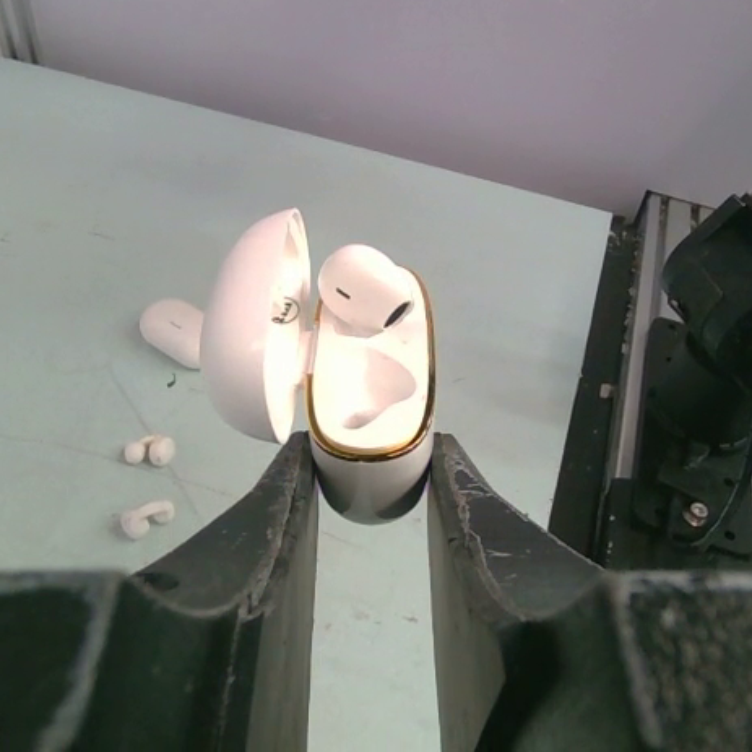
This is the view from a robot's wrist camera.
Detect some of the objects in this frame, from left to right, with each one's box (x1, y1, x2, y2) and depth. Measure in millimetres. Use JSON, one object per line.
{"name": "white earbud", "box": [119, 500, 175, 539], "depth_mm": 361}
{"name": "white earbud", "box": [123, 435, 175, 466], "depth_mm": 396}
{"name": "white earbud", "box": [318, 244, 414, 336], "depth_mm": 132}

